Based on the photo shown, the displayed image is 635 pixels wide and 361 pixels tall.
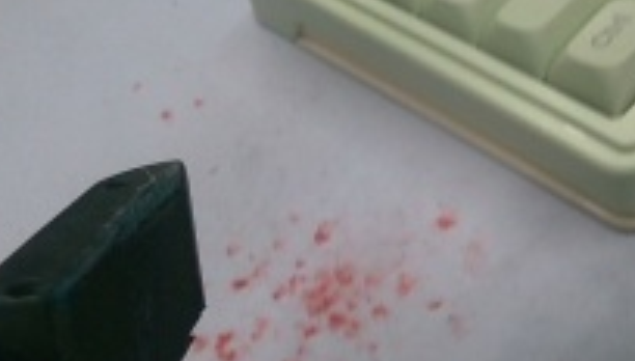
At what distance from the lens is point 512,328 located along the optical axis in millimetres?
133

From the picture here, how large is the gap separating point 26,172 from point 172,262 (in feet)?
0.540

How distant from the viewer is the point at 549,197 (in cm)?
14.6

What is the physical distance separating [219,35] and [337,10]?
76 millimetres

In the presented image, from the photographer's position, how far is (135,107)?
9.38 inches

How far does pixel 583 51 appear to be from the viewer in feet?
0.416

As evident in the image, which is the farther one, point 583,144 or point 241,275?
point 241,275

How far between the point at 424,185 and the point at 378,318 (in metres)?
0.036

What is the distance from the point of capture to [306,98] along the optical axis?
20.2cm

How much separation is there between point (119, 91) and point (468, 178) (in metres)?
0.139

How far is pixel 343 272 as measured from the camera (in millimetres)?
160

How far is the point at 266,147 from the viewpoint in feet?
0.647

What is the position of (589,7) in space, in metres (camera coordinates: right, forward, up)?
(0.056, 0.135, 0.035)

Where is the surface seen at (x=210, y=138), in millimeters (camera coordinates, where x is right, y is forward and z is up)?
(-31, 211, 12)

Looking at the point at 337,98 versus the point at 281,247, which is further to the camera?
the point at 337,98

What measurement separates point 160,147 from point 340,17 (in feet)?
0.252

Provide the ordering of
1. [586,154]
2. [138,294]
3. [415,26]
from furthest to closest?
[415,26] > [586,154] > [138,294]

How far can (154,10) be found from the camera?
26.8 cm

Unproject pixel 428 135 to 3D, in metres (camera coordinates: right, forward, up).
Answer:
(0.028, 0.172, 0.011)

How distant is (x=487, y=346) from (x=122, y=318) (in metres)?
0.078

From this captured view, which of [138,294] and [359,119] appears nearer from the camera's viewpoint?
[138,294]

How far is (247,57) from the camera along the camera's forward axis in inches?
8.89

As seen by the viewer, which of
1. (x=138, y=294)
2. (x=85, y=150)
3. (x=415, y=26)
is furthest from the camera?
(x=85, y=150)
